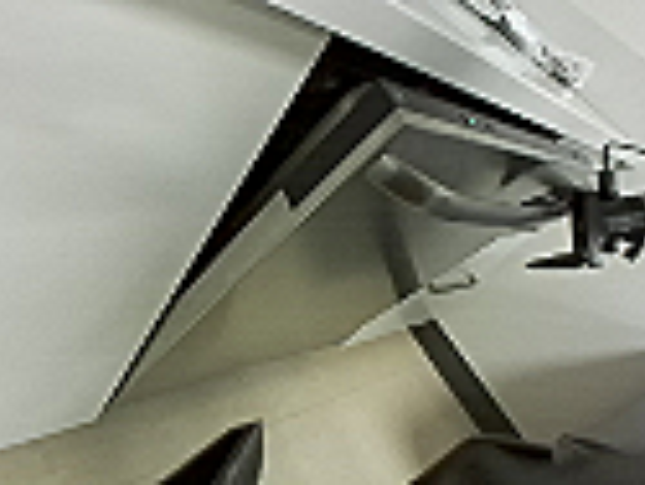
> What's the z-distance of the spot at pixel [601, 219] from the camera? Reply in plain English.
Close to 669 mm.
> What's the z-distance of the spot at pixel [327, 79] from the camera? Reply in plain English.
Close to 399 mm.
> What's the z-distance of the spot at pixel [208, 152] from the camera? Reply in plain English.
Close to 403 mm.
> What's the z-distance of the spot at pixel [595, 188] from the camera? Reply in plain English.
Close to 747 mm.
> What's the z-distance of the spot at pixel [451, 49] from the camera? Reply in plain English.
Close to 402 mm.
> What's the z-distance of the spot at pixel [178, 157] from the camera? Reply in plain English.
Close to 393 mm.
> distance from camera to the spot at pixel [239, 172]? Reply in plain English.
It's about 439 mm away.
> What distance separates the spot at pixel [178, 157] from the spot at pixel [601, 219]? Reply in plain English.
That's roughly 590 mm.
